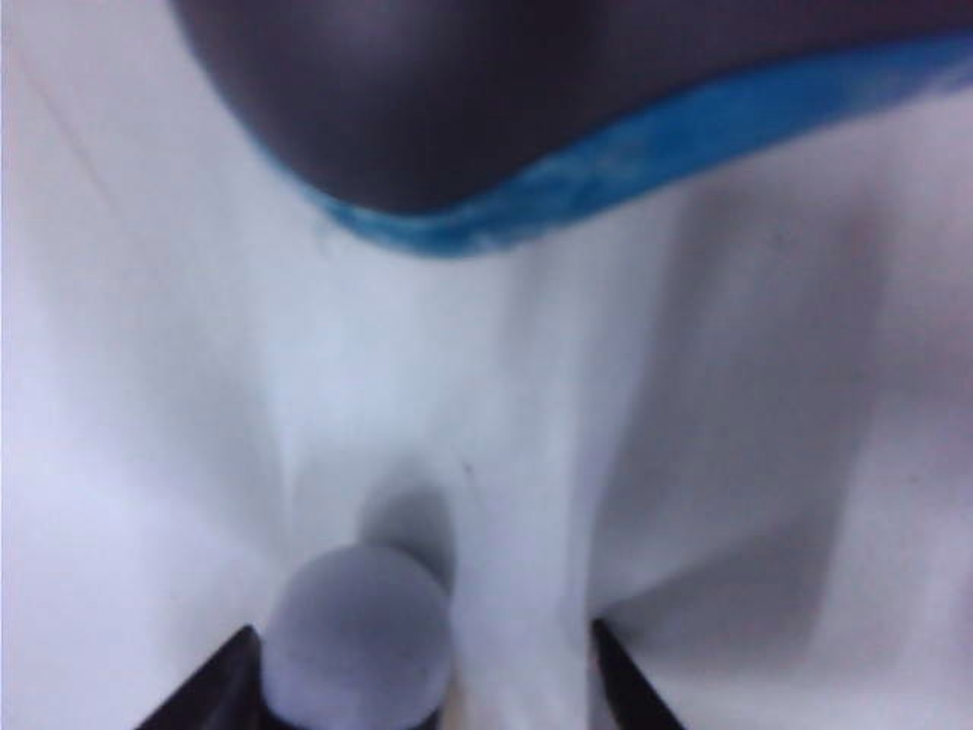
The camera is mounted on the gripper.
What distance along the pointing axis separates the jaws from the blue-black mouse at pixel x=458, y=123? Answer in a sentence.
The remaining forward travel before the fingers are even with the blue-black mouse at pixel x=458, y=123 is 1.5 centimeters.
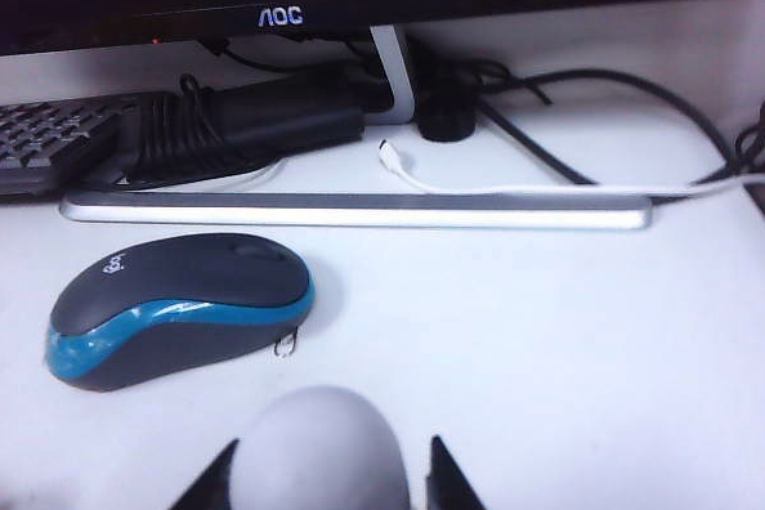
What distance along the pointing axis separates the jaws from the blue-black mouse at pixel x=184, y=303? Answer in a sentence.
The remaining forward travel before the fingers are even with the blue-black mouse at pixel x=184, y=303 is 9.3 centimeters.
